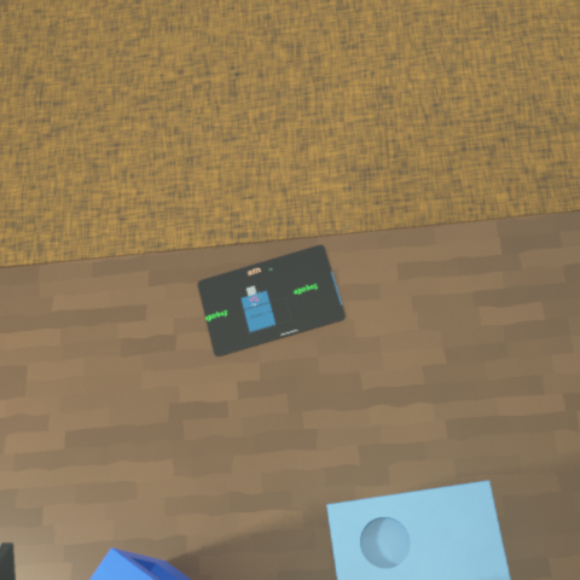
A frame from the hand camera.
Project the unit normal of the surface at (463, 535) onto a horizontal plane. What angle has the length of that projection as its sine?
Around 0 degrees
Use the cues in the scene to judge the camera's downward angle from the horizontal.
Around 68 degrees
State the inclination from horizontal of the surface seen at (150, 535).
Around 0 degrees
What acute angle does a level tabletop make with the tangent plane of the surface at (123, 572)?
Around 0 degrees
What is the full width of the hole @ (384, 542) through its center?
Around 26 mm
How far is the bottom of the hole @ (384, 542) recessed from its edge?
Around 7 mm
